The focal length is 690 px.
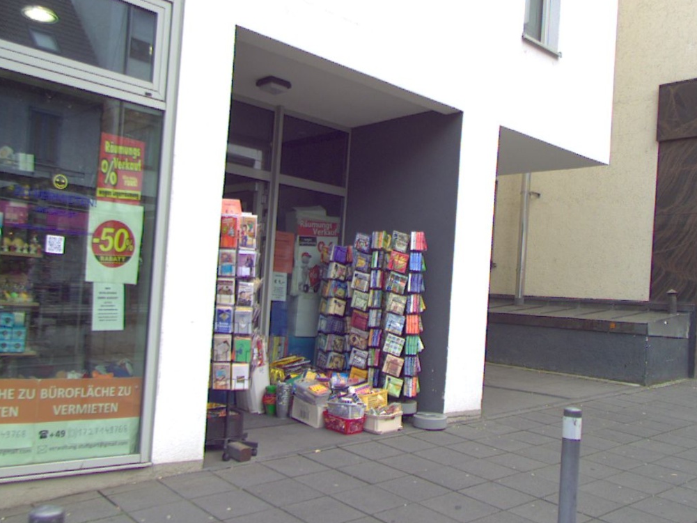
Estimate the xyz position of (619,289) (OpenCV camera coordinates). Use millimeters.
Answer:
(4418, 442, 11467)

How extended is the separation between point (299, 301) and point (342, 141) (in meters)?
1.88

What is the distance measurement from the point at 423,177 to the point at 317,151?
1935 millimetres

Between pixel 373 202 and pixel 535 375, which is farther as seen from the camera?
pixel 535 375

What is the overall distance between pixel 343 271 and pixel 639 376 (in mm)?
4872

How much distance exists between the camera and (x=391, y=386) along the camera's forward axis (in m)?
6.56

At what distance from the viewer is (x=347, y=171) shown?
793 centimetres

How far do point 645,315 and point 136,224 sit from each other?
8.45m

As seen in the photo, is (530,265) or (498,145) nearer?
(498,145)

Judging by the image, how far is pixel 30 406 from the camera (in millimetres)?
7397

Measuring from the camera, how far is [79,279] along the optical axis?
419 cm

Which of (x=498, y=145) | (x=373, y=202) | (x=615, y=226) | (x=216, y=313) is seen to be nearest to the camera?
(x=216, y=313)

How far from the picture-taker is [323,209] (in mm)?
7900

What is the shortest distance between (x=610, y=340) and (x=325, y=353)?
15.6 ft

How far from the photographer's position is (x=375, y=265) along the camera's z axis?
6987mm

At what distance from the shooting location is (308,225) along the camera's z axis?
7.76 meters

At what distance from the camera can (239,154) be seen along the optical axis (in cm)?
854

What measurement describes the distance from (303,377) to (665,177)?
24.0 feet

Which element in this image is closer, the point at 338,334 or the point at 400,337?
the point at 400,337

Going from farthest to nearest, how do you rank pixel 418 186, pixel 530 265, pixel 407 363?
pixel 530 265, pixel 418 186, pixel 407 363

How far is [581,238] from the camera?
12034mm

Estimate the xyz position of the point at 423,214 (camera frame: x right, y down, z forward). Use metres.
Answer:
(0.75, -0.45, 7.08)

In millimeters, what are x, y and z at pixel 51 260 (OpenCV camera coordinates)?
(-1793, -4, 4108)
